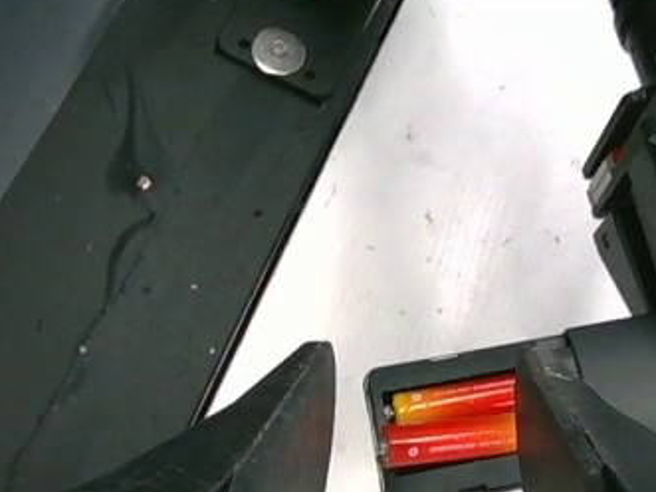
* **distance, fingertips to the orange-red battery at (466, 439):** 0.05 metres.
